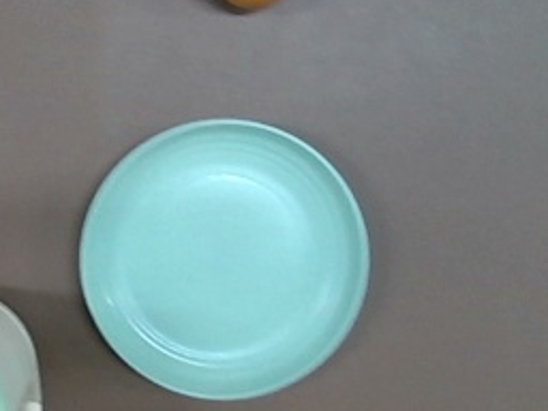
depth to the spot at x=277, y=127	60 cm
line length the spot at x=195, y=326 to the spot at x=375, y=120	19 cm
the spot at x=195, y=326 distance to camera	60 cm
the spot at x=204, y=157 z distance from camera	58 cm
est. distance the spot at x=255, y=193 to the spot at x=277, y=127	5 cm
